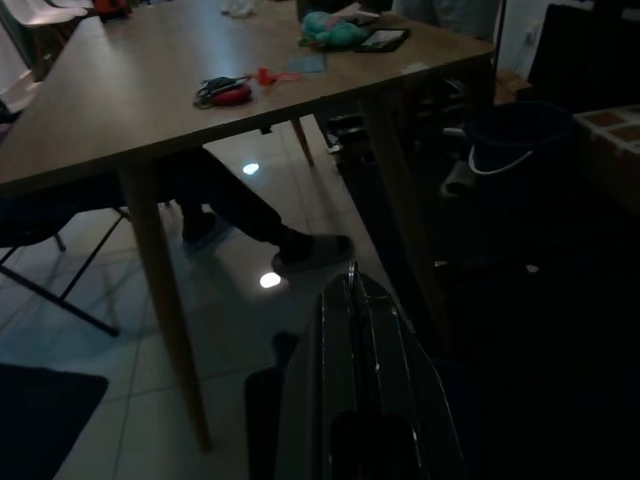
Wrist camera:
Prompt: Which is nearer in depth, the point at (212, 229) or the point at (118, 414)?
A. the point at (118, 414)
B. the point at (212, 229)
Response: A

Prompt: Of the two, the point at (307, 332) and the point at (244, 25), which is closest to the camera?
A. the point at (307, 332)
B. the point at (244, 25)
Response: A

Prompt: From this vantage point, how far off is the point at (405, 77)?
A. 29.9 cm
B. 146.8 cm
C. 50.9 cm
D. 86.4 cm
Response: C

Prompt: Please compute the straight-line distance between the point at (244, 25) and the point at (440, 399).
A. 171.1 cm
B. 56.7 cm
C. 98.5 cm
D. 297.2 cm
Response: C

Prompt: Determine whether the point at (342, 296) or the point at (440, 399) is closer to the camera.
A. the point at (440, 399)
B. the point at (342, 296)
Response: A

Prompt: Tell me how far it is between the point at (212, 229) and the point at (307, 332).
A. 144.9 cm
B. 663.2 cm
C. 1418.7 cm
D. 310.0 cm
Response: A

